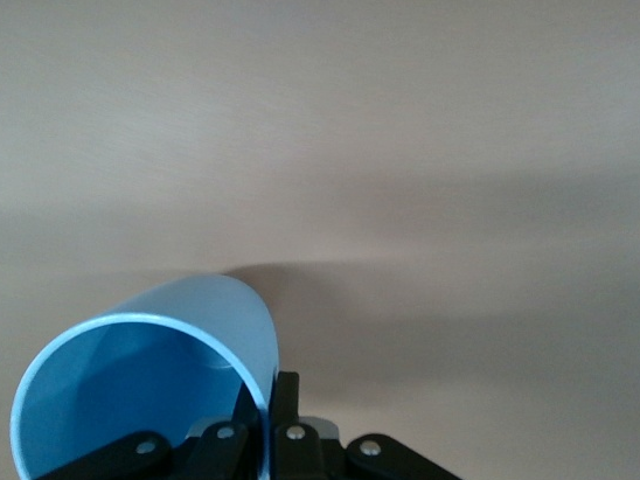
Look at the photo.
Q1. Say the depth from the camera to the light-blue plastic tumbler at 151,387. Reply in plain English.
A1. Approximately 0.198 meters.

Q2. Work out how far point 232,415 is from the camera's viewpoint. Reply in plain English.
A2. 0.130 meters from the camera.

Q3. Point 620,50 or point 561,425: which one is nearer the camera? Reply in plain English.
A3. I'd say point 620,50.

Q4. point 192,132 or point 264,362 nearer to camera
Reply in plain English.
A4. Should be point 264,362.

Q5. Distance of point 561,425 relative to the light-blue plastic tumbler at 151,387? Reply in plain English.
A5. Estimated: 0.210 meters.

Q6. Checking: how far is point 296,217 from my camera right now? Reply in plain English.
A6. Roughly 0.233 meters.

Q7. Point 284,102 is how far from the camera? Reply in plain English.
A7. Depth: 0.222 meters.

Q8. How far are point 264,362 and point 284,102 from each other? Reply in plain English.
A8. The distance is about 0.131 meters.

